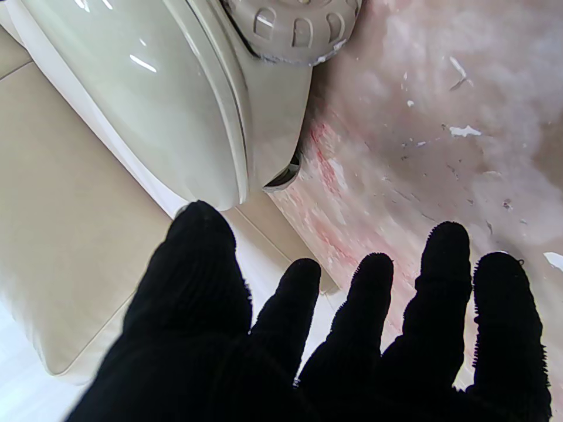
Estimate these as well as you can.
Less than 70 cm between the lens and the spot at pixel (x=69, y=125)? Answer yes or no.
yes
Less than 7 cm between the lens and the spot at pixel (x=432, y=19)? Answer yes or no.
no
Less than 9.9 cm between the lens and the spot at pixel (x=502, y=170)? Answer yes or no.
no
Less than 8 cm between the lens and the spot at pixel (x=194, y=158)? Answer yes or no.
no
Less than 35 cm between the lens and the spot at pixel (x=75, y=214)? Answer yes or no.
no
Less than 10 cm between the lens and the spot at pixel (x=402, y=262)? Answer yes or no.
no
